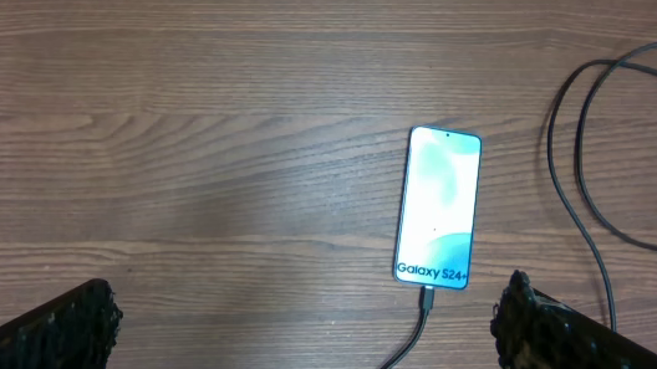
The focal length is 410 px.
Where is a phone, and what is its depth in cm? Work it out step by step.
Pixel: (443, 160)
Opposite edges: (430, 284), (447, 129)
Apparent span = sqrt((447 - 430)**2 + (284 - 129)**2) = 156 px
Real span ~ 15.8 cm
Depth = focal length * real span / apparent span = 410 * 15.8 / 156 = 41.5 cm
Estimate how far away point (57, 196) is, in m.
0.381
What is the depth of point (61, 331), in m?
0.076
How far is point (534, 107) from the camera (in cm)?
43.9
